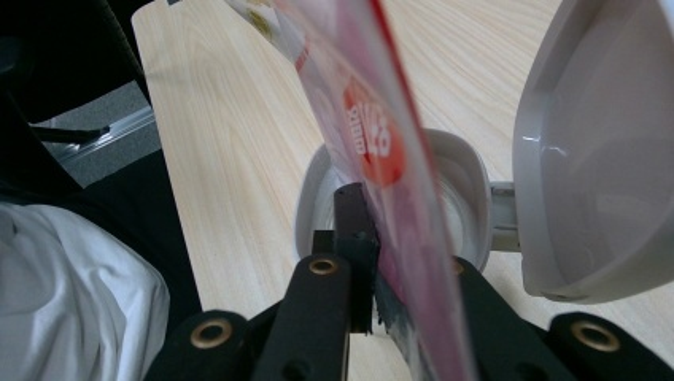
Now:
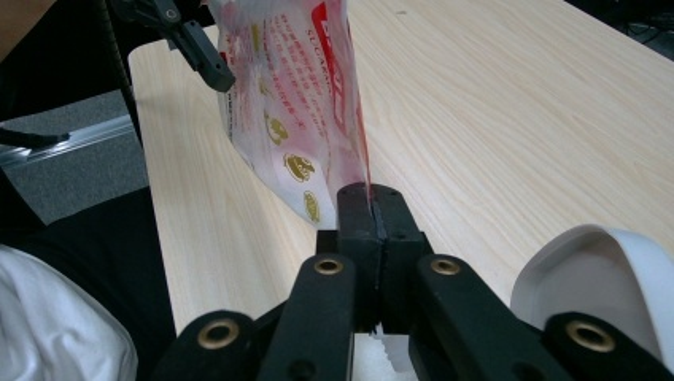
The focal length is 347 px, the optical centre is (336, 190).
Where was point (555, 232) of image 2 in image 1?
hidden
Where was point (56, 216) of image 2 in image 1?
hidden
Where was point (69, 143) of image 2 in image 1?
[111, 135]
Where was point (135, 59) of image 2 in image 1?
[139, 21]
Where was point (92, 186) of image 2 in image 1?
hidden
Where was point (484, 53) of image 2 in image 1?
out of view
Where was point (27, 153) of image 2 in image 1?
[77, 147]
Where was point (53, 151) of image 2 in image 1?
[98, 144]
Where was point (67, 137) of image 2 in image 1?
[108, 129]
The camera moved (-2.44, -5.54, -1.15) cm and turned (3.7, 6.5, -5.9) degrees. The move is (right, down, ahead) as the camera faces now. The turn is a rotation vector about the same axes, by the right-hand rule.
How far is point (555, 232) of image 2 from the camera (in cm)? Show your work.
Same point in image 1: hidden, so can't triangulate
Depth by eye ≈ 29.0 cm
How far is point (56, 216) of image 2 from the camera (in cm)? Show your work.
Same point in image 1: hidden, so can't triangulate
Depth by eye ≈ 105.5 cm
